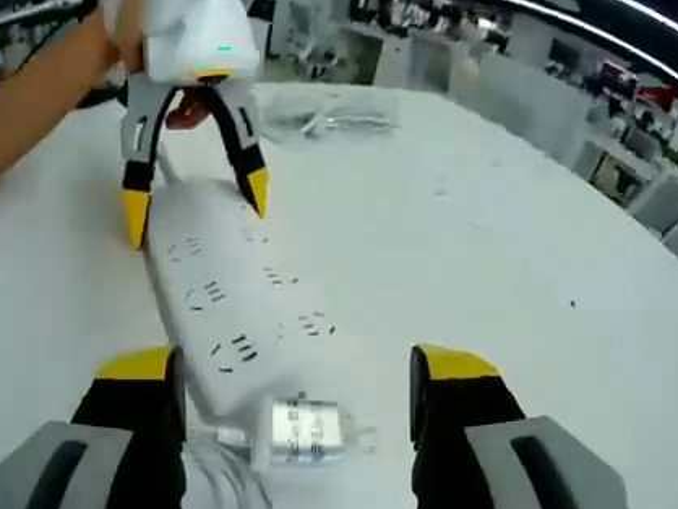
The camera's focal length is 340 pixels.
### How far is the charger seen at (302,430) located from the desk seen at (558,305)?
approx. 302 mm

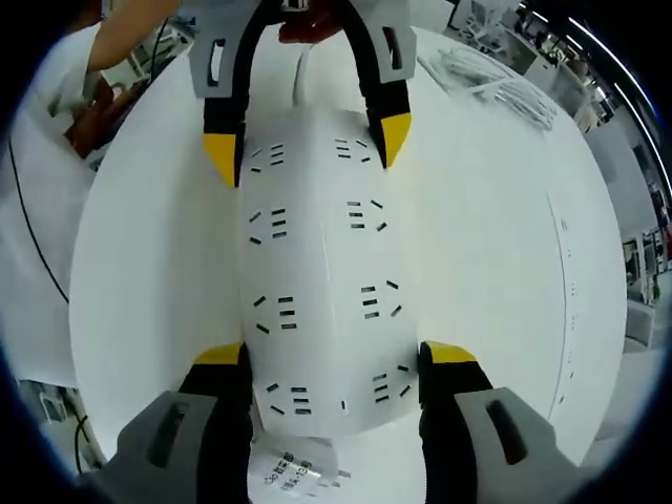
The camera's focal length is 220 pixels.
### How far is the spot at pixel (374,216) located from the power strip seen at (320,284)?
approx. 48 mm

